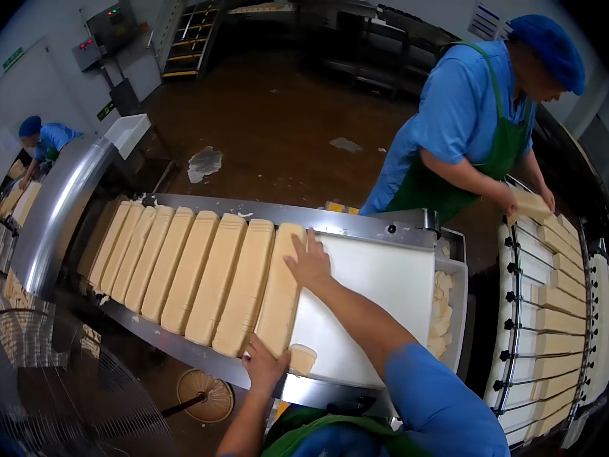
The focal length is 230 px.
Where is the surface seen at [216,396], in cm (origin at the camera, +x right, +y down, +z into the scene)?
(-56.6, 110.1, 116.1)

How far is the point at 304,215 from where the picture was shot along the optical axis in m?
0.713

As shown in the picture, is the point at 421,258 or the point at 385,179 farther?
the point at 385,179

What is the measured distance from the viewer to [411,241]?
64.5 cm

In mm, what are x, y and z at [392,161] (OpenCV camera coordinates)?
(323, -246, 794)

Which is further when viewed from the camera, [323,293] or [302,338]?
[302,338]

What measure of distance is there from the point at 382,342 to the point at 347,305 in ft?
0.370

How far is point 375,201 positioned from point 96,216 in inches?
49.95

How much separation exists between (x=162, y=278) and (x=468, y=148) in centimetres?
91.3

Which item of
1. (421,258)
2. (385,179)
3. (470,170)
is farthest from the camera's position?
(385,179)

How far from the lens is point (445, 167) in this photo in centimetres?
48.8

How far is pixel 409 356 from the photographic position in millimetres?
281

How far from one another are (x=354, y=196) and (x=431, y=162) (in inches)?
54.57

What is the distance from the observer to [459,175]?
1.601 ft

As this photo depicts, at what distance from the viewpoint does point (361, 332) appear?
0.372 meters

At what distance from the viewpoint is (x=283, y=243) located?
1.980 ft

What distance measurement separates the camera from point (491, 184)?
1.625 ft

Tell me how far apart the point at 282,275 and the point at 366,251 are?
0.247 m

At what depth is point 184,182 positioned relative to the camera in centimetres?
196.6

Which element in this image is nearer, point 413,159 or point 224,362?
point 224,362

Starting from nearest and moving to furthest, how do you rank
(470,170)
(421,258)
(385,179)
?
(470,170)
(421,258)
(385,179)

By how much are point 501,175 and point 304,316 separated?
2.362ft

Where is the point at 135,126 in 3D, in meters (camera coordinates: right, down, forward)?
(-1.302, -0.817, 1.340)
